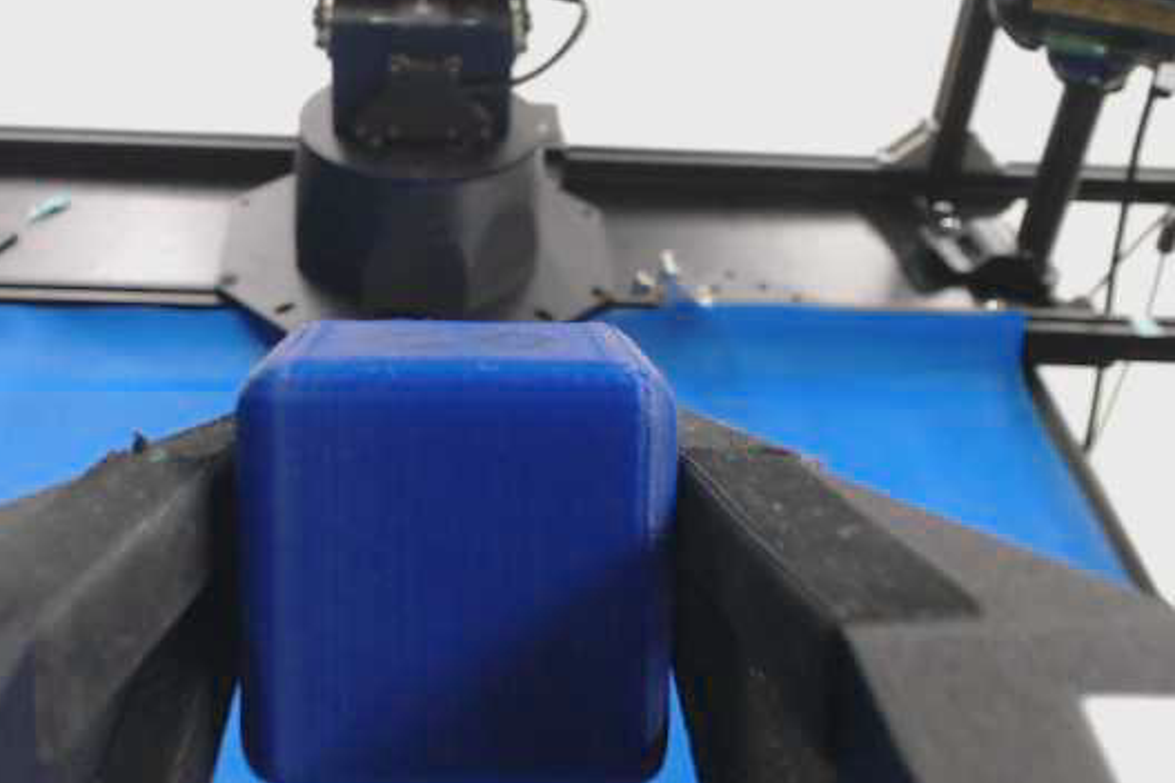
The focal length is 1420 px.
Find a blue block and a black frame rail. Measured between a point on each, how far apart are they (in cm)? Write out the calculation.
Blue block: at (450, 550), depth ~ 13.6 cm
Black frame rail: at (16, 152), depth ~ 85.8 cm
Offset in the image plane ~ 30.1 cm
Depth offset = 85.8 - 13.6 = 72.2 cm
Total distance = sqrt(offset in the image plane**2 + depth offset**2) = sqrt(30.1**2 + 72.2**2) = 78.2 cm
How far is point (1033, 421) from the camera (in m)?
0.69
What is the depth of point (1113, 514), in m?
0.63
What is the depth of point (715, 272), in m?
0.79
